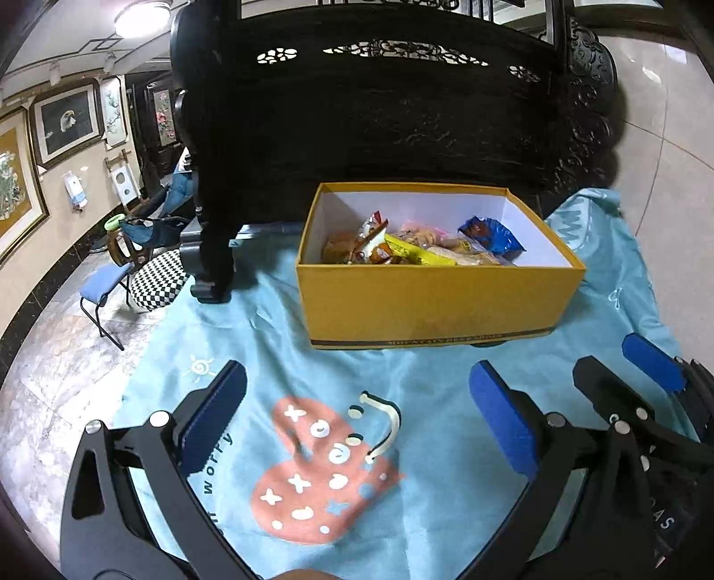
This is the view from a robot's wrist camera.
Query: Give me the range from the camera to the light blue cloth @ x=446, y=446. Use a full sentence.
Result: The estimated depth of the light blue cloth @ x=446, y=446 from the camera is 21.7cm.
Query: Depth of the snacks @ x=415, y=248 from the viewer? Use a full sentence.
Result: The camera's distance to the snacks @ x=415, y=248 comes out to 33.4cm.
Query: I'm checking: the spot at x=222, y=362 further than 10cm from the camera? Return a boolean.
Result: True
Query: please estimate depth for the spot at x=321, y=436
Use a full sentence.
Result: The distance between the lens and the spot at x=321, y=436 is 23.1cm.
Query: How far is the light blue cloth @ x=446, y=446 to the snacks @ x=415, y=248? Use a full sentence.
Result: From the light blue cloth @ x=446, y=446 to the snacks @ x=415, y=248 it is 23.1cm.
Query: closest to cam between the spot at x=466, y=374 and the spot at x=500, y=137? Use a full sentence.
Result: Of the spot at x=466, y=374 and the spot at x=500, y=137, the one in front from the camera's view is the spot at x=466, y=374.
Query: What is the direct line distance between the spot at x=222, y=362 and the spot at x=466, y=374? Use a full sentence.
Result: The distance of the spot at x=222, y=362 from the spot at x=466, y=374 is about 28.5cm.
